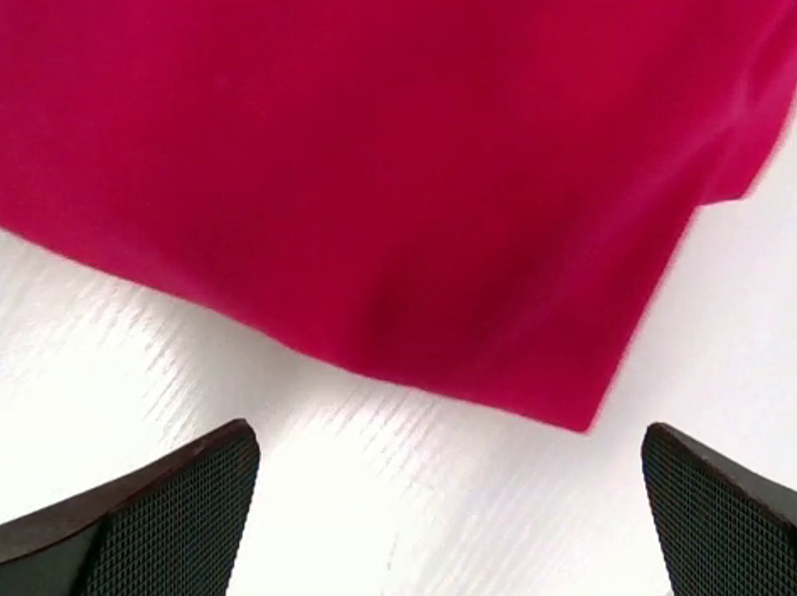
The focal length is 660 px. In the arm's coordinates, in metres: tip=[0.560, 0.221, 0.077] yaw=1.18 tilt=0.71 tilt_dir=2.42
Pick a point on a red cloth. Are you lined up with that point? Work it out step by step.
Red cloth: at (430, 167)
Where the gripper would land if it went straight down: (418, 398)
Offset right in the image ≈ 0.000 m
Offset up in the image ≈ 0.060 m
Image right, in the arm's axes = (cos(yaw), sin(yaw)) = (cos(1.18), sin(1.18)) = (0.381, 0.925)
Image up, in the arm's axes = (-sin(yaw), cos(yaw)) = (-0.925, 0.381)
Move = offset right * image right + offset up * image up = 0.000 * (0.381, 0.925) + 0.060 * (-0.925, 0.381) = (-0.056, 0.023) m
Target = tip + move = (0.560, 0.221) + (-0.056, 0.023) = (0.504, 0.244) m
Distance to move = sqrt((-0.056)^2 + 0.023^2) = 0.061 m
Lined up (within 0.02 m)? 0.061 >= 0.02, so no
